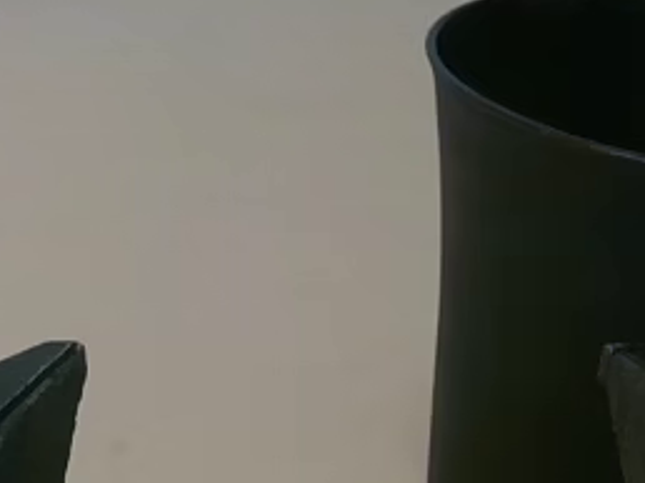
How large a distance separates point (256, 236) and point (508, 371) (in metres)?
0.185

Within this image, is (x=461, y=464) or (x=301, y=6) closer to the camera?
(x=461, y=464)

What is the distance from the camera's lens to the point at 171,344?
10.78 inches

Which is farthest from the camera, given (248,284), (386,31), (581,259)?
(386,31)

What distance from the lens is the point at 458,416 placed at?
0.569ft

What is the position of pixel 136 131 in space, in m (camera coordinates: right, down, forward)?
(-0.076, -0.045, 0.398)

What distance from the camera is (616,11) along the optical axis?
18.5 centimetres

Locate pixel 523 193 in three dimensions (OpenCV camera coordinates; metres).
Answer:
(0.027, -0.006, 0.134)

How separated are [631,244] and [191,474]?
0.136m

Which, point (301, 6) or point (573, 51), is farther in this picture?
point (301, 6)

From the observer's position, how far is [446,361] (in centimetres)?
17.4

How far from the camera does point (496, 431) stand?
0.534 feet

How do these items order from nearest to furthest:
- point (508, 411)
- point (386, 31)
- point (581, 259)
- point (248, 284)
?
point (581, 259)
point (508, 411)
point (248, 284)
point (386, 31)

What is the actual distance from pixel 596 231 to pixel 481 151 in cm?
2.0

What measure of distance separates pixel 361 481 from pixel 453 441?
60 millimetres

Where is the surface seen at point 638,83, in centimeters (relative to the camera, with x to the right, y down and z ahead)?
(5.8, -2.9, 18.8)

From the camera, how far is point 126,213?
338mm

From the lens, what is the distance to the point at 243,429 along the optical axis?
24.5 centimetres

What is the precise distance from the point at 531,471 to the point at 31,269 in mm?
193

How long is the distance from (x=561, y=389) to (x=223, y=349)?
0.141 m

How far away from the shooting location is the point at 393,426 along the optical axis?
0.819 ft

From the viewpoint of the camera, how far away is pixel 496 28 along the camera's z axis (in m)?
0.178
